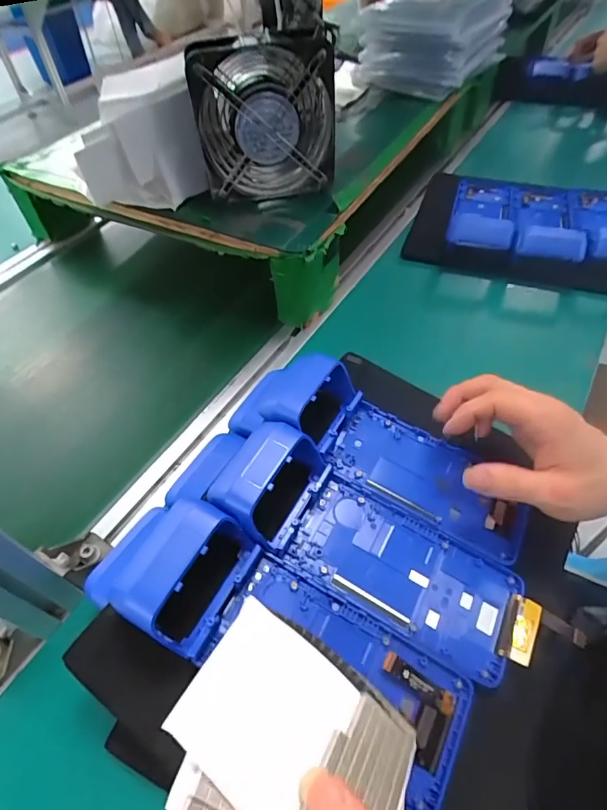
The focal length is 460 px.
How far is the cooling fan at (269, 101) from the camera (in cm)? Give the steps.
Edge pixels: (263, 31), (262, 201)
Physical size ~ 18.4 cm
Apparent size = sqrt((263 - 262)**2 + (201 - 31)**2) = 170 px
Distance = focal length * physical size / apparent size = 460 * 18.4 / 170 = 49.8 cm
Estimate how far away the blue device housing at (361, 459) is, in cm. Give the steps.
Edge pixels: (255, 386), (526, 521)
Physical size ~ 25.0 cm
Apparent size = sqrt((526 - 255)**2 + (521 - 386)**2) = 303 px
Distance = focal length * physical size / apparent size = 460 * 25.0 / 303 = 38.0 cm
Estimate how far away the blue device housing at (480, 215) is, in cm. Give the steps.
Edge pixels: (480, 181), (480, 249)
Physical size ~ 9.7 cm
Apparent size = 249 - 181 = 68 px
Distance = focal length * physical size / apparent size = 460 * 9.7 / 68 = 65.6 cm
